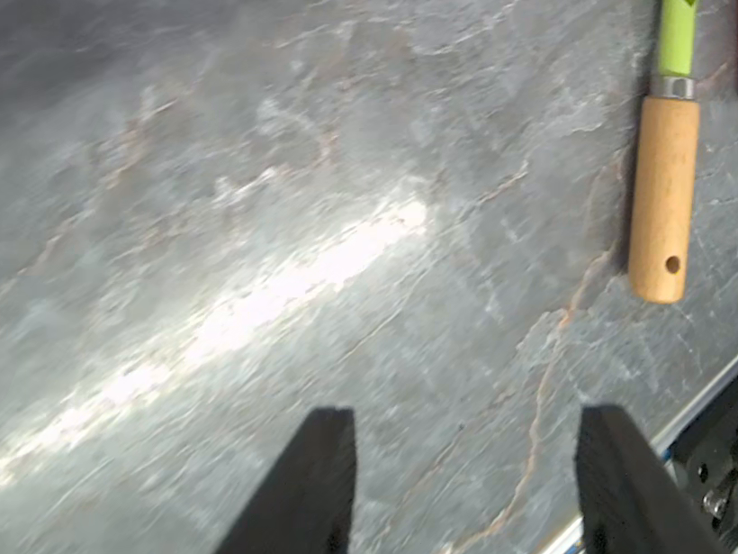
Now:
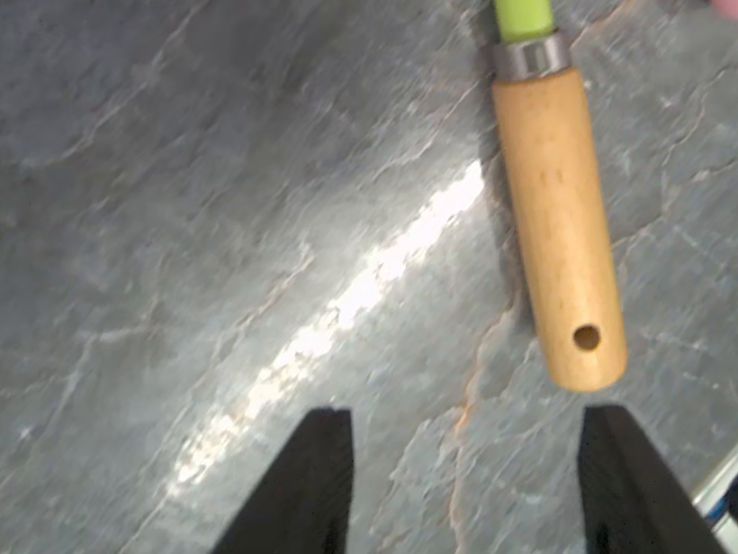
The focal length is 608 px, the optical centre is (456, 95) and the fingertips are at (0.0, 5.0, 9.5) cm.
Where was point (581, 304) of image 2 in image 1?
[674, 242]
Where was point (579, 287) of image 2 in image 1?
[675, 231]
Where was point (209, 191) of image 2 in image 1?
[492, 106]
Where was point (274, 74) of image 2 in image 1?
[544, 49]
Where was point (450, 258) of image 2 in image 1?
[588, 202]
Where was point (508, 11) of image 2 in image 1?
[669, 57]
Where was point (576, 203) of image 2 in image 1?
[685, 178]
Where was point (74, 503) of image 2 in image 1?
[350, 293]
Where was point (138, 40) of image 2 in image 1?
[492, 1]
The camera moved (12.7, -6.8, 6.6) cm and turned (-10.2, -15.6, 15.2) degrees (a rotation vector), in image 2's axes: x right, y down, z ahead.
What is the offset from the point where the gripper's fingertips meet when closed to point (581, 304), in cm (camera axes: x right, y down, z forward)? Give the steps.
Same point in image 1: (674, 242)
Lens distortion: small
With the camera's turn undone = (674, 242) rotated by (10.2, 15.6, -15.2) degrees = (901, 52)
Parallax in x = 901 - 581 = 320 px
Pixels from centre = 901 - 456 = 445 px
Depth = (focal length · move right - pixels from centre · move ahead) / parallax = (608 · 12.7 - 445 · 6.6) / 320 = (7721.6 - 2937) / 320 = 4784.6 / 320 = 15.0 cm
Right of the camera ≈ 3.1 cm
Down from the camera ≈ 4.8 cm
From the fingertips = (right, down, depth) - fingertips = (3.1, 4.8, 15.0) - (0.0, 5.0, 9.5) = (3.1, -0.2, 5.5) cm
Between the fingers? no
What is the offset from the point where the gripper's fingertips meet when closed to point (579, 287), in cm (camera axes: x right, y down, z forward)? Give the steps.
Same point in image 1: (675, 231)
Lens distortion: small
With the camera's turn undone = (675, 231) rotated by (10.2, 15.6, -15.2) degrees = (900, 39)
Parallax in x = 900 - 579 = 321 px
Pixels from centre = 900 - 456 = 444 px
Depth = (focal length · move right - pixels from centre · move ahead) / parallax = (608 · 12.7 - 444 · 6.6) / 321 = (7721.6 - 2930.4) / 321 = 4791.2 / 321 = 14.9 cm
Right of the camera ≈ 3.0 cm
Down from the camera ≈ 4.4 cm
From the fingertips = (right, down, depth) - fingertips = (3.0, 4.4, 14.9) - (0.0, 5.0, 9.5) = (3.0, -0.6, 5.4) cm
Between the fingers? no
